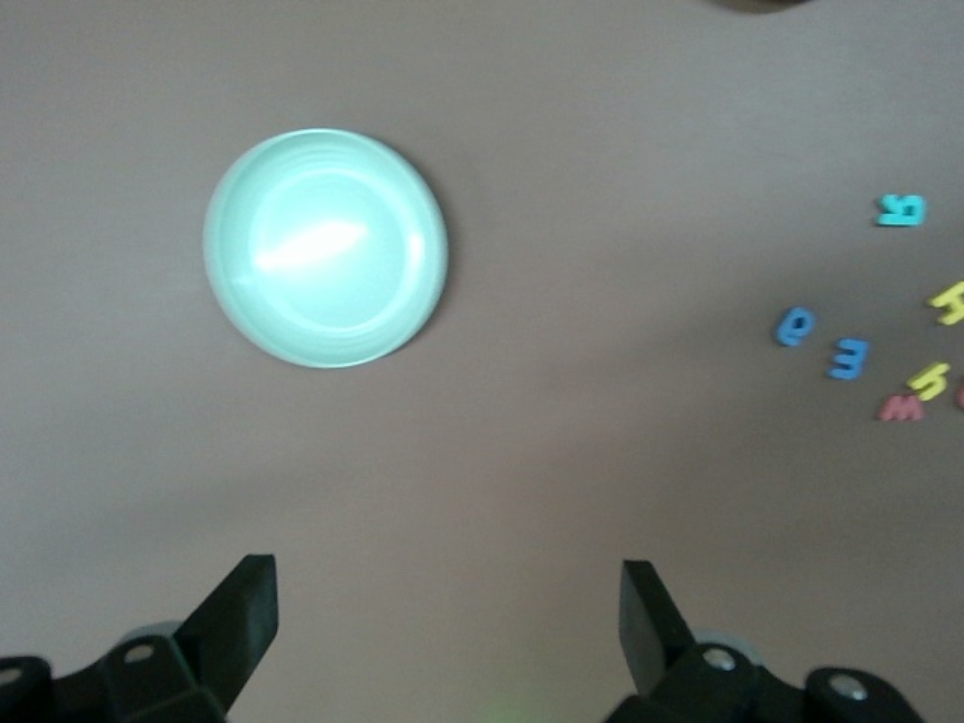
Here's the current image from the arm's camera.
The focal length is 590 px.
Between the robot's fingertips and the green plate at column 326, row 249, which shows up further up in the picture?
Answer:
The green plate at column 326, row 249.
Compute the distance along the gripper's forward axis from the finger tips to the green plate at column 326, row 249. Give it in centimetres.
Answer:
36.3 cm.
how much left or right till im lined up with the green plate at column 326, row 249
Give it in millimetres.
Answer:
Left by 132 mm.
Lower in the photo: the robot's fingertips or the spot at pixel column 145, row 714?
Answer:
The spot at pixel column 145, row 714.
